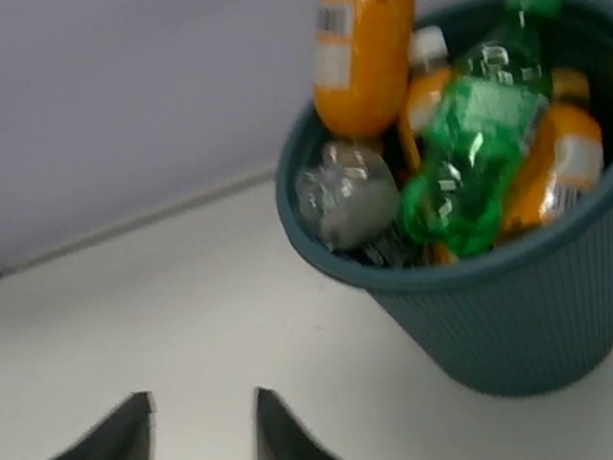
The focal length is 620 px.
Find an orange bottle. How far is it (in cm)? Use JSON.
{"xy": [363, 24], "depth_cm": 38.0}
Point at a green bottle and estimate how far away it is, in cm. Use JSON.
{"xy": [481, 129], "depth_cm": 34.9}
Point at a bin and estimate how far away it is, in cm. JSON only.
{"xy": [516, 319], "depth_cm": 37.9}
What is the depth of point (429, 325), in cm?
40.7
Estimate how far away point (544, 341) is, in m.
0.414
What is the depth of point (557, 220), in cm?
31.5
